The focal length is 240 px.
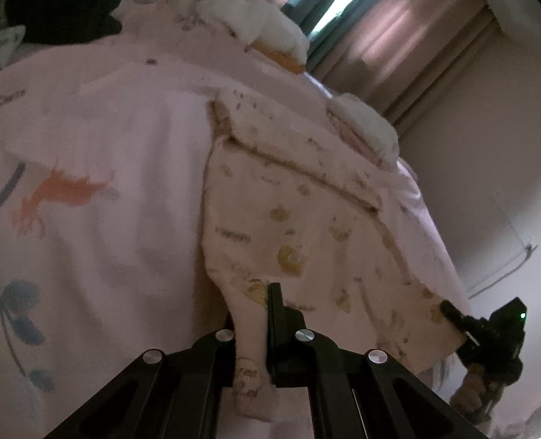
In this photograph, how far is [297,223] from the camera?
8.80 inches

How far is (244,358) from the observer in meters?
0.071

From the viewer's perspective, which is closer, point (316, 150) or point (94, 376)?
point (94, 376)

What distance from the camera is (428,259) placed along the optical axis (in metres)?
0.497

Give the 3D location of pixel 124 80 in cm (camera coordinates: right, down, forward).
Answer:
(-18.5, -18.2, 22.1)

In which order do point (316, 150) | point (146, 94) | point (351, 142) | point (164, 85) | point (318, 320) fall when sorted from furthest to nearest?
point (351, 142) > point (316, 150) > point (164, 85) > point (146, 94) > point (318, 320)

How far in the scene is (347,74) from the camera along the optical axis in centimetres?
119.1

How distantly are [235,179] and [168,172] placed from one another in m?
0.064

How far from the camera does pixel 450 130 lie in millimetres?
1115

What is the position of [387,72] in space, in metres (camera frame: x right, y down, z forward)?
(0.758, -0.956, 1.170)

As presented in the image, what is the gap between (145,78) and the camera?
0.836 ft

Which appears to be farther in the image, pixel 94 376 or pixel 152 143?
pixel 152 143

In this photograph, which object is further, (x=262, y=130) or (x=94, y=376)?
(x=262, y=130)

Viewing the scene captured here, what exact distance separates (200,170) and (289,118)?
1.117 ft

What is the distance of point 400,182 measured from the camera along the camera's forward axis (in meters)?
0.747

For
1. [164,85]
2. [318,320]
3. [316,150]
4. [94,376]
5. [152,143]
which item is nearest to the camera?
[94,376]

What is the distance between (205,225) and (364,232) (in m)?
0.236

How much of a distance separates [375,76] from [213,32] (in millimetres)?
1166

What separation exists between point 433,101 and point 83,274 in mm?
1897

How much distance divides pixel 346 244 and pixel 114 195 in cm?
22.9

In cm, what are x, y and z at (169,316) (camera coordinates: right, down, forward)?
(-5.2, 5.0, 10.7)

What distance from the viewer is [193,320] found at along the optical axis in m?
0.113

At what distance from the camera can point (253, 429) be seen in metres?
0.085
